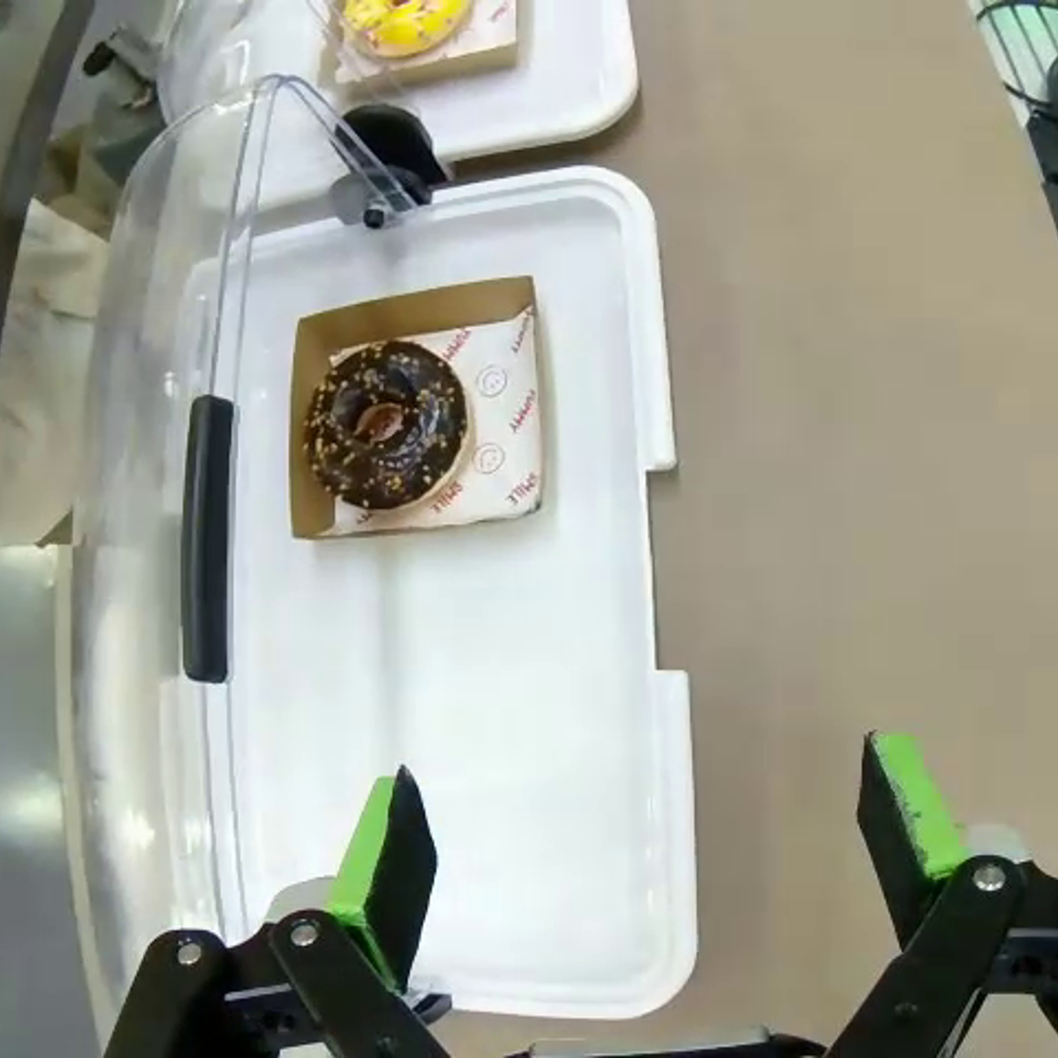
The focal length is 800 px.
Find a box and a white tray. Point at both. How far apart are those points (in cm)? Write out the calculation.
Box: pixel (479, 325), depth ~ 43.4 cm
White tray: pixel (479, 655), depth ~ 41.3 cm
Difference in the image plane ~ 18.1 cm
Depth difference = 43.4 - 41.3 = 2.1 cm
Straight-line distance = sqrt(difference in the image plane**2 + depth difference**2) = sqrt(18.1**2 + 2.1**2) = 18.2 cm
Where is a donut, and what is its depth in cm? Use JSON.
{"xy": [386, 430], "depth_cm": 42.0}
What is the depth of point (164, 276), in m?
0.275
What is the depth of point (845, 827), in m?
0.371
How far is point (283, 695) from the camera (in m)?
0.436
